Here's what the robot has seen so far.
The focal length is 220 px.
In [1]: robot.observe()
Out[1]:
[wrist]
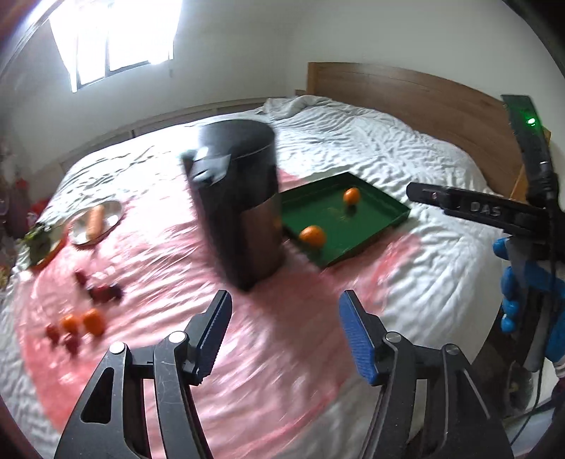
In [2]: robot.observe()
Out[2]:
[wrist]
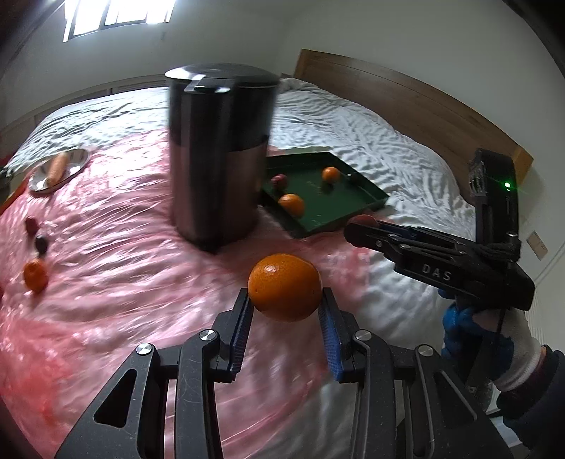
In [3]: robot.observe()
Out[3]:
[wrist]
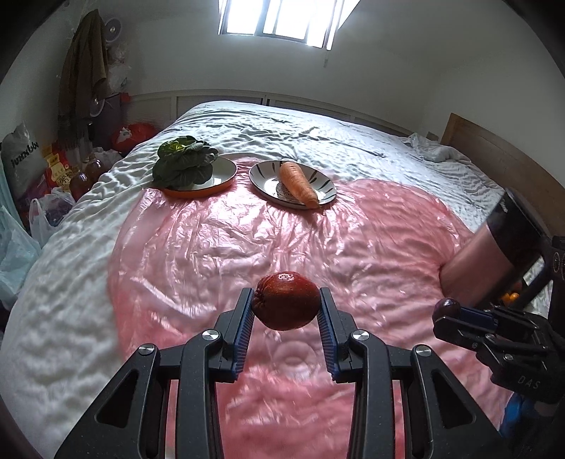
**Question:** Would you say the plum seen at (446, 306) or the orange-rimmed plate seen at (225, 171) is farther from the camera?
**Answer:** The orange-rimmed plate.

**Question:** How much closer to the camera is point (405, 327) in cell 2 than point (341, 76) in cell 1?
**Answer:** 1034 mm.

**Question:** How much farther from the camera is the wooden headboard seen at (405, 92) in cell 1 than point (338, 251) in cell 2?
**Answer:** 606 mm.

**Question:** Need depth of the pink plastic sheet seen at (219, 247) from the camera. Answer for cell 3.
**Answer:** About 274 mm.

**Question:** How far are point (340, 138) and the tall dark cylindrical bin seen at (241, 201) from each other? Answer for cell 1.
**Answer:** About 855 mm.

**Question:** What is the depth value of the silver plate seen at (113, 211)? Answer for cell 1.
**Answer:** About 497 mm.

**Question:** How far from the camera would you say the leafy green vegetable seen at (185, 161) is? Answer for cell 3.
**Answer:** About 356 mm.

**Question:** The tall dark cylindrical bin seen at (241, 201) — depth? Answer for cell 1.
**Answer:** About 244 mm.

